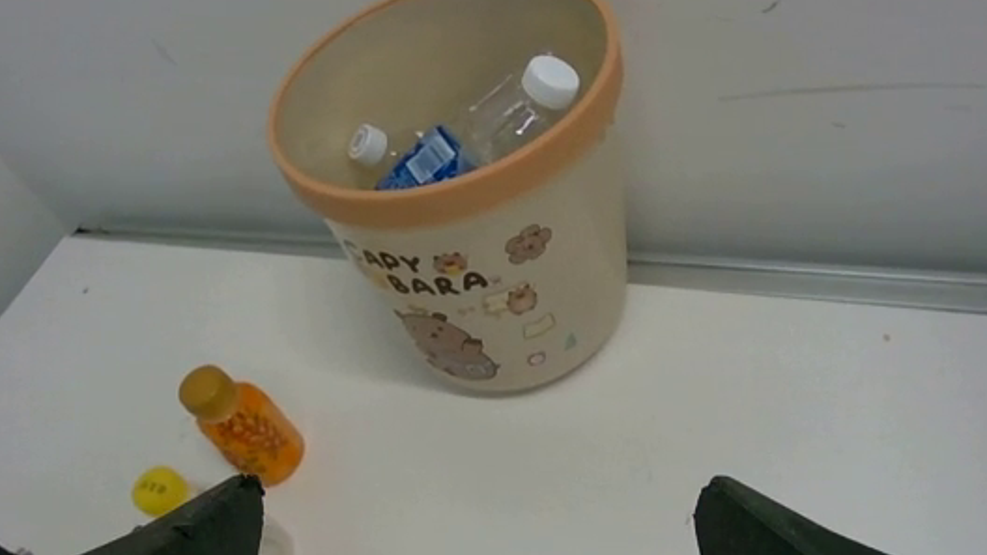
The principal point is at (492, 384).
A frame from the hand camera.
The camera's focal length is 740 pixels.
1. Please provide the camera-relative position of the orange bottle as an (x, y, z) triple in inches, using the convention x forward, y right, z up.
(22.6, -7.9, -0.9)
